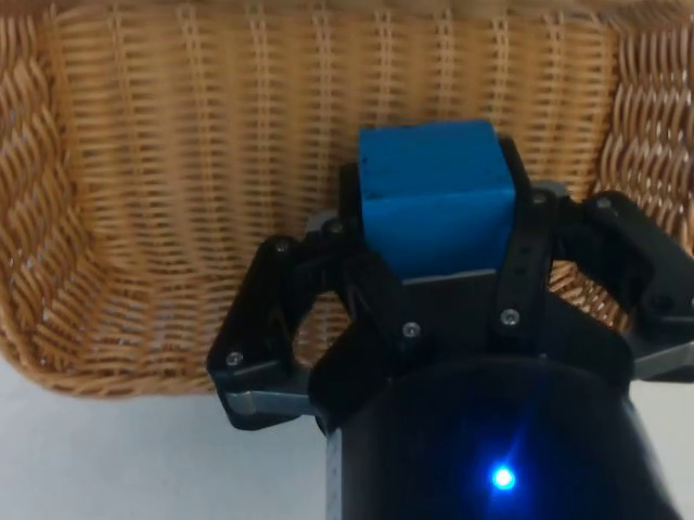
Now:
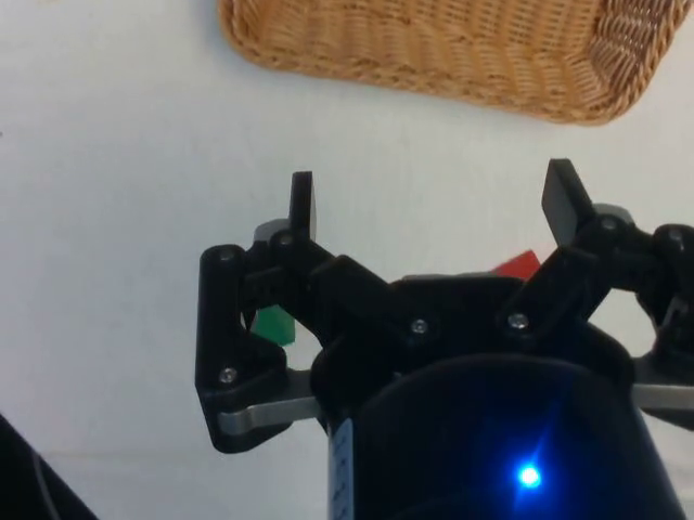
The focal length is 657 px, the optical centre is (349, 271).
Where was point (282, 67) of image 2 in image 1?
[114, 395]
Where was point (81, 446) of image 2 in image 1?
out of view
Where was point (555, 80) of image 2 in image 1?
hidden
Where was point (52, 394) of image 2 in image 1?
out of view
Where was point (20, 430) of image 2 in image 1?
out of view
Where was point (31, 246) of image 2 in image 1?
out of view
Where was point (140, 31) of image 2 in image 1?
out of view
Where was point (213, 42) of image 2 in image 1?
hidden
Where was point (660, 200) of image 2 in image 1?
out of view
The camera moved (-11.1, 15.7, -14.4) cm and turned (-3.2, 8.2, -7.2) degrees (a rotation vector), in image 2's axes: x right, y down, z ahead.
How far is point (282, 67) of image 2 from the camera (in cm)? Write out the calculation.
Same point in image 1: (114, 395)
Lens distortion: small
Corrected for the turn = (114, 395) rotated by (3.2, -8.2, 7.2) degrees = (-9, 326)
Disparity in x = -9 - 282 = -291 px
Pixels from centre = -9 - 349 = -358 px
Depth = (focal length × move right - pixels from centre × move ahead) / disparity = (657 × (-11.1) - (-358) × (-14.4)) / (-291) = (-7292.7 - 5155.2) / (-291) = -12447.9 / (-291) = 42.8 cm
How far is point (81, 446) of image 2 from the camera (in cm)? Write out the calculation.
Same point in image 1: out of view, so can't triangulate
Estimated depth ≈ 73.1 cm
